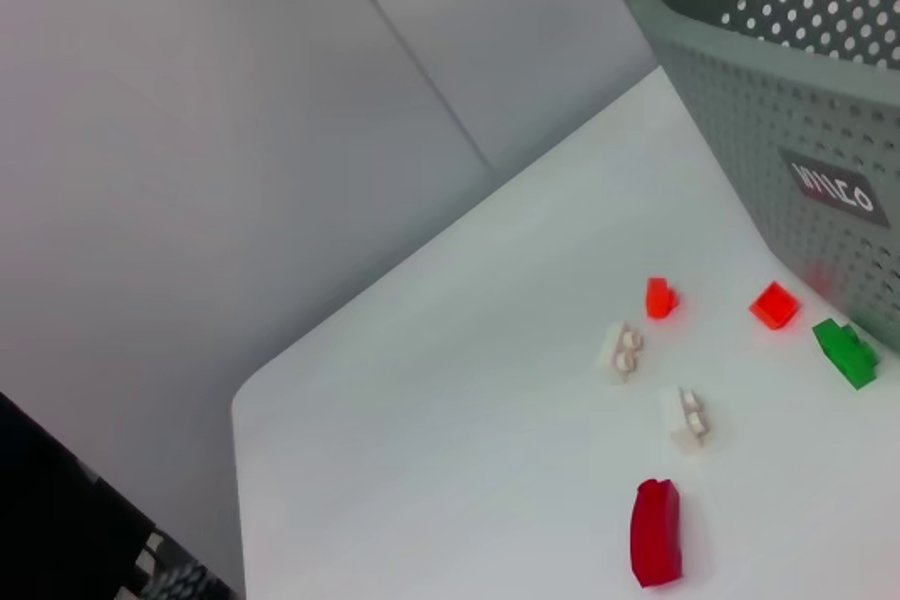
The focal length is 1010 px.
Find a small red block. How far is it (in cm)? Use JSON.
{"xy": [661, 299], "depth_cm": 52.9}
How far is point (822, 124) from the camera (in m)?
0.310
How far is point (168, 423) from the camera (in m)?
0.828
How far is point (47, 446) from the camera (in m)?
0.871
